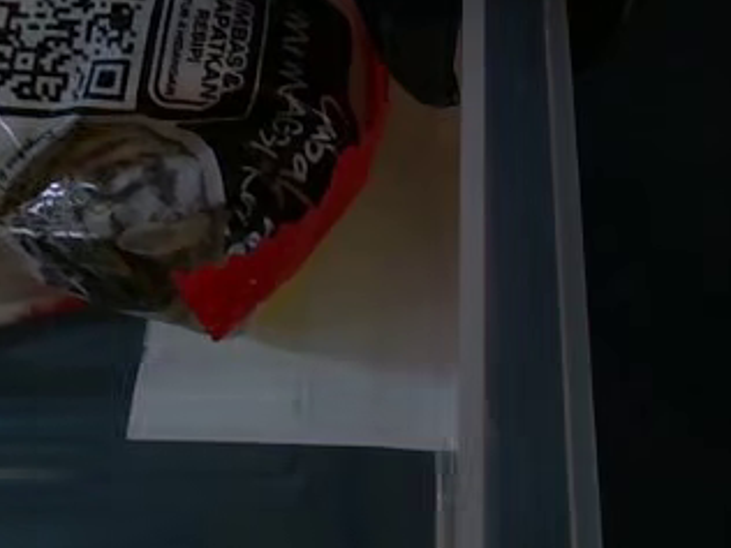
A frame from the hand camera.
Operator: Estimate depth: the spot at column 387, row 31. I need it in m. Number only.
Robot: 0.086
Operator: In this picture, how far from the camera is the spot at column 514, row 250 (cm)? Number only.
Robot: 8.2
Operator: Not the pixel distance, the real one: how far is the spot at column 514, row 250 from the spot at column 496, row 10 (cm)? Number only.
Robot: 2.1
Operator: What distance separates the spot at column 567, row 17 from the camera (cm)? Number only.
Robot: 8.1
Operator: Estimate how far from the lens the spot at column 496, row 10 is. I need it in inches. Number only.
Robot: 3.1
